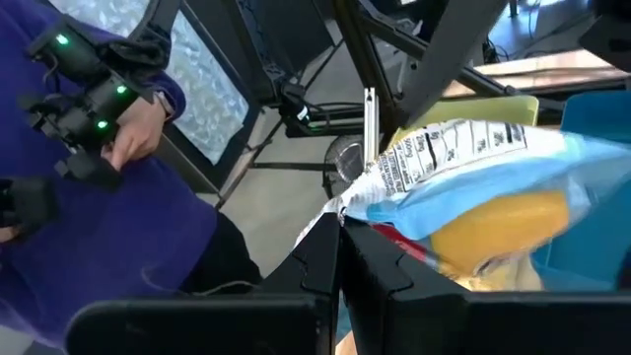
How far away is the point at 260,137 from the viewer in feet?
9.336

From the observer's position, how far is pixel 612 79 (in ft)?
1.442

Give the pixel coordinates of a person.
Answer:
[108, 187]

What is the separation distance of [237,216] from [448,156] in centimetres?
216.4

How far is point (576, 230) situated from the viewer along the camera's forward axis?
1.162ft

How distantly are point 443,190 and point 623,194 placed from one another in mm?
397

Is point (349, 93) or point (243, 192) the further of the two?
point (349, 93)

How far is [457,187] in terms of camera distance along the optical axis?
103 mm

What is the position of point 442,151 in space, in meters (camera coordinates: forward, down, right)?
(0.104, -0.008, 0.042)

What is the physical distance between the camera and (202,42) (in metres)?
2.555

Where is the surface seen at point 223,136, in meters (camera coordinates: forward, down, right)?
(2.519, -0.305, -0.714)

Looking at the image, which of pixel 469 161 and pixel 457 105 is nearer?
pixel 469 161

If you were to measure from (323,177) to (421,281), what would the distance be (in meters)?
1.416

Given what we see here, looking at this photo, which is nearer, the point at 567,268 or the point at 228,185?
the point at 567,268

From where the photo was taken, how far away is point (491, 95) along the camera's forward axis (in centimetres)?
47.2

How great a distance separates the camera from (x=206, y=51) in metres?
2.578

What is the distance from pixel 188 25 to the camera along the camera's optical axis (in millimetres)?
2466

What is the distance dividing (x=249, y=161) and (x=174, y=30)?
3.642ft
